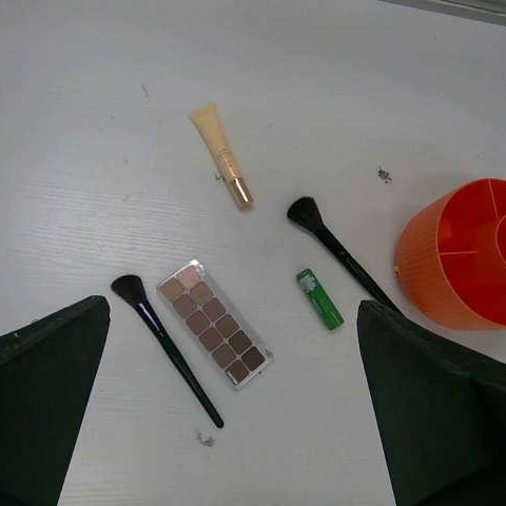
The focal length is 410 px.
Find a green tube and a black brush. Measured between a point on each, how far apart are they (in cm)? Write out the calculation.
Green tube: pixel (307, 279), depth ≈ 42.9 cm
Black brush: pixel (303, 213), depth ≈ 44.7 cm
Difference across the image ≈ 7.1 cm
Depth difference = 44.7 - 42.9 = 1.8 cm
Straight-line distance = sqrt(difference across the image^2 + depth difference^2) = sqrt(7.1^2 + 1.8^2) = 7.3 cm
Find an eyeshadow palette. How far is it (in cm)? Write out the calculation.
Position in the image: (192, 294)
Opposite edges: (175, 273), (254, 374)
Span in the image = sqrt((254 - 175)^2 + (374 - 273)^2) = 128 px
Real span ≈ 12.9 cm
Distance = focal length * real span / span in the image = 410 * 12.9 / 128 = 41.3 cm
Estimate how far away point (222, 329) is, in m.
0.414
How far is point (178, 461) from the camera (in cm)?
38.4
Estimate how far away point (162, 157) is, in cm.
44.7
